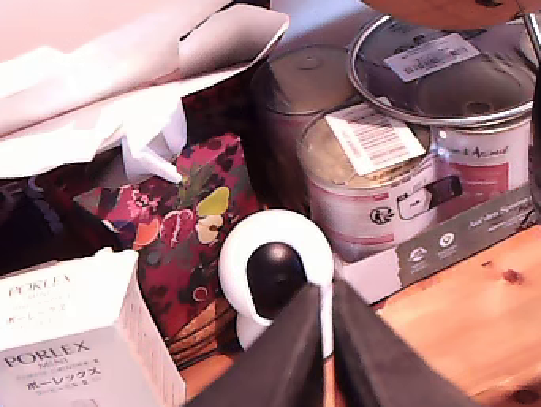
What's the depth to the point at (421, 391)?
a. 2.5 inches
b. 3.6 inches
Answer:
b
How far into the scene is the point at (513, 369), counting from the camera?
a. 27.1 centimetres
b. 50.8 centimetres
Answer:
b
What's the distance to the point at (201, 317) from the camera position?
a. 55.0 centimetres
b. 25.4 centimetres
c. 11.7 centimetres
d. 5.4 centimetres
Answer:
a
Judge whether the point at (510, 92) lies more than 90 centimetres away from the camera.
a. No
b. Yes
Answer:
a
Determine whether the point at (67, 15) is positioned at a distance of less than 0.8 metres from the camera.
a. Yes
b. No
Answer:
a
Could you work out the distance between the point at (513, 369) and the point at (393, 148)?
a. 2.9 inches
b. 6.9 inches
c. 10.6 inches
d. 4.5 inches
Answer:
b
